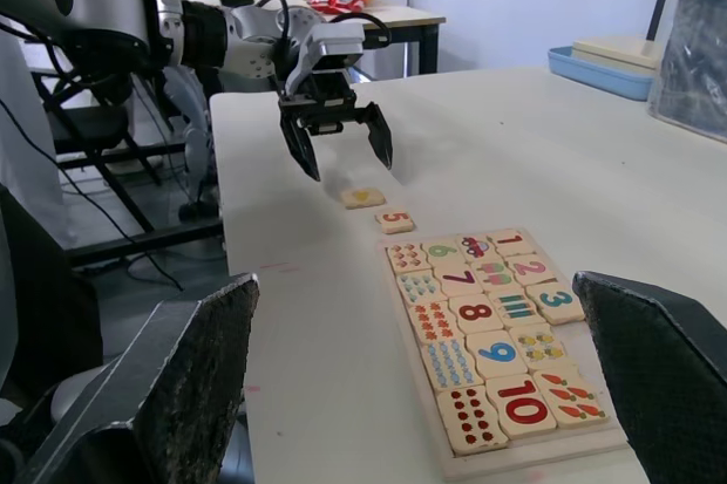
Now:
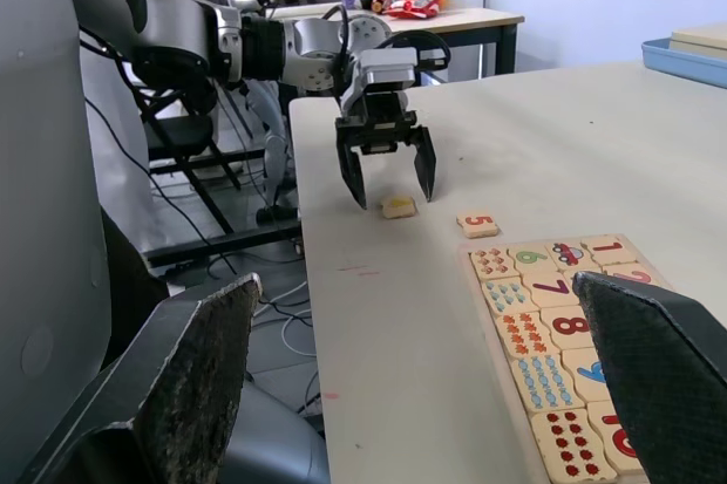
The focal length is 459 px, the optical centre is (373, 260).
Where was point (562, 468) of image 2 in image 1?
[462, 437]
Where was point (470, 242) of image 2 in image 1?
[387, 237]
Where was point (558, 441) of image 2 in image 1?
[460, 414]
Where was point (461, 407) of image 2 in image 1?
[376, 390]
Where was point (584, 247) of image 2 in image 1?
[489, 241]
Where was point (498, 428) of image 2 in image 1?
[409, 407]
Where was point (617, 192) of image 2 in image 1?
[520, 190]
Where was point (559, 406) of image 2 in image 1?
[462, 384]
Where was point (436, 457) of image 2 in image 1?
[353, 437]
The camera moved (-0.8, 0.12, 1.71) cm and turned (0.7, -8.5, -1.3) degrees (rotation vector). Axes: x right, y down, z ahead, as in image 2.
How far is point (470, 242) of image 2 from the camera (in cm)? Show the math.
Match in image 1: (387, 237)
Lens distortion: small
With the camera's turn undone = (387, 237) rotated by (-0.7, 8.5, 1.3) degrees = (456, 243)
Disparity in x = 456 - 470 = -14 px
Pixels from centre = 456 - 373 = 83 px
Depth = (focal length * move right - pixels from centre * move ahead) / disparity = (459 * (-0.8) - 83 * 1.71) / (-14) = (-367.2 - 141.93) / (-14) = -509.13 / (-14) = 36.4 cm
